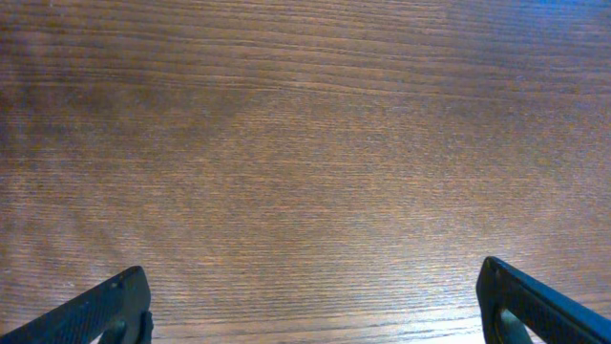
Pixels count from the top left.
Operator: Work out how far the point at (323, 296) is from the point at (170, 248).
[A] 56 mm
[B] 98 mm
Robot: [B] 98 mm
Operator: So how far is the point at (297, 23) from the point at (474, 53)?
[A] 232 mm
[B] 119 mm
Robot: [B] 119 mm
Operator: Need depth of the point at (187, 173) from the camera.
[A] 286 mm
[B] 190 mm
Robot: [B] 190 mm
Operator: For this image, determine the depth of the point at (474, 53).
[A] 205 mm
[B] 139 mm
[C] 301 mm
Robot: [A] 205 mm
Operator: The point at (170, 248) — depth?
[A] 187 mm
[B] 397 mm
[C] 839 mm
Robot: [A] 187 mm
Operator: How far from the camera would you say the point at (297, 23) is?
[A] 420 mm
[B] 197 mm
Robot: [B] 197 mm
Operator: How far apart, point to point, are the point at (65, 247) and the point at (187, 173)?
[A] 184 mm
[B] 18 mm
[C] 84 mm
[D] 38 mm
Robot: [C] 84 mm
